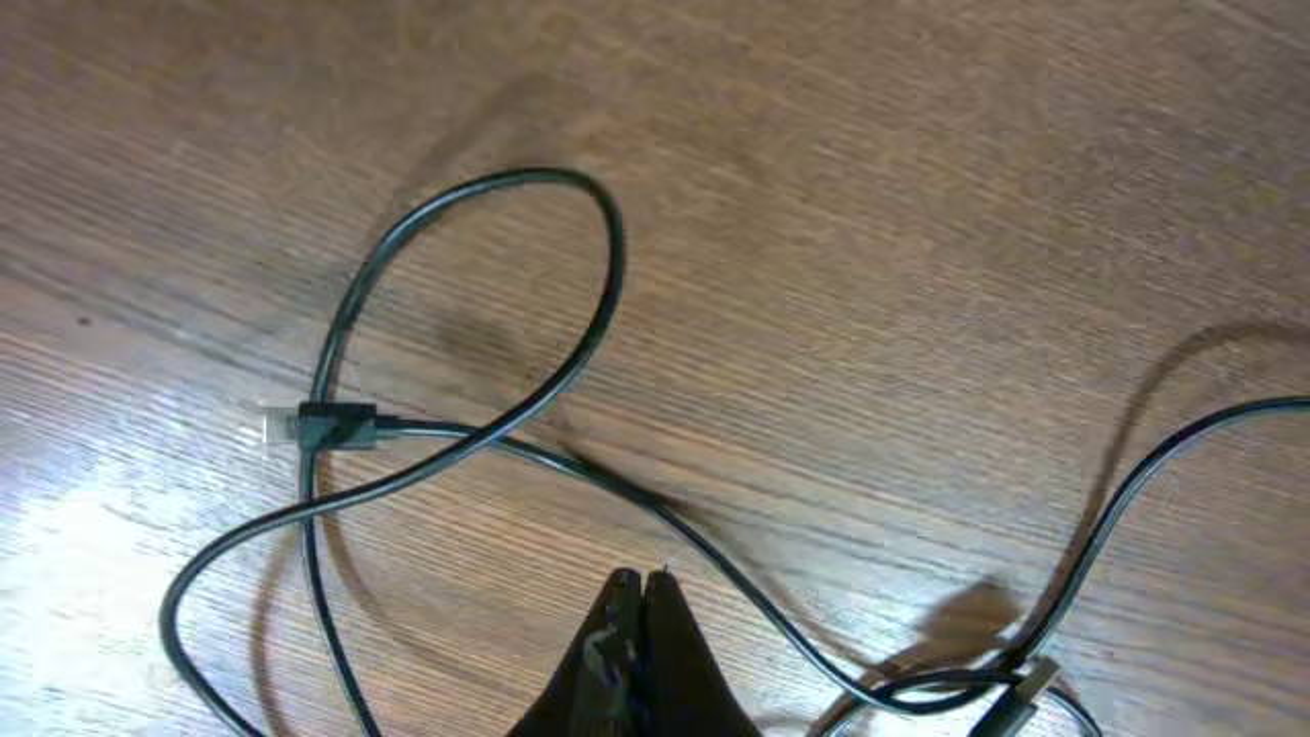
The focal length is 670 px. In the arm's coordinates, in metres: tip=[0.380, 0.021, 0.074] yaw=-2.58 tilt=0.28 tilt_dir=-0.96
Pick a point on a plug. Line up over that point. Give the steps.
Plug: pixel (336, 428)
Where the gripper would land: (657, 443)
Error right in the picture ≈ -0.084 m
Error up in the picture ≈ 0.003 m
Picture right, in the arm's axes = (cos(yaw), sin(yaw)) = (cos(-2.58), sin(-2.58)) = (-0.846, -0.533)
Picture up, in the arm's axes = (-sin(yaw), cos(yaw)) = (0.533, -0.846)
Move = error right * picture right + error up * picture up = -0.084 * (-0.846, -0.533) + 0.003 * (0.533, -0.846) = (0.073, 0.042) m
New position = tip + move = (0.380, 0.021) + (0.073, 0.042) = (0.453, 0.063) m
Distance to move = sqrt(0.073^2 + 0.042^2) = 0.084 m
Already lined up (within 0.02 m)? 0.084 >= 0.02, so no
